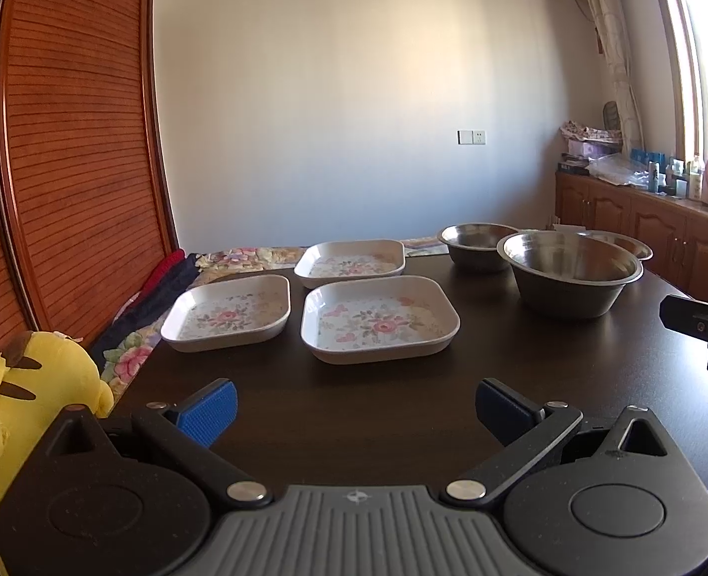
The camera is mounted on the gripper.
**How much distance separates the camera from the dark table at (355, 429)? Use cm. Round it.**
Roughly 24 cm.

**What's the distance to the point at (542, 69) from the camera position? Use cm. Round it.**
Roughly 182 cm.

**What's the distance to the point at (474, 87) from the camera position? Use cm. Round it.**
Roughly 190 cm.

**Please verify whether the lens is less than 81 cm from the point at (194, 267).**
Nope.

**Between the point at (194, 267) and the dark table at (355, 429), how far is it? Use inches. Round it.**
Roughly 48 in.

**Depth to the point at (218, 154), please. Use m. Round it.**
Roughly 2.05 m.

